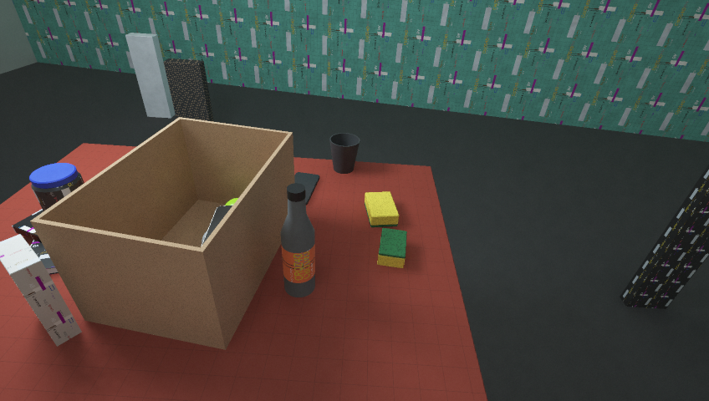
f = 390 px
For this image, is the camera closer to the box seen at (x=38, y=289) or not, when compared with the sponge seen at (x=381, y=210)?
yes
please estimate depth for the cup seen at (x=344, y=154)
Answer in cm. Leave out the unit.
106.4
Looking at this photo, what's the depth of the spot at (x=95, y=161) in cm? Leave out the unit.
109.3
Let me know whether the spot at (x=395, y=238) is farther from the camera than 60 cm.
yes
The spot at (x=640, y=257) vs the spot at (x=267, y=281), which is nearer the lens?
spot at (x=267, y=281)
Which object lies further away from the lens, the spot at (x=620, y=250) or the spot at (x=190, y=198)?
spot at (x=620, y=250)
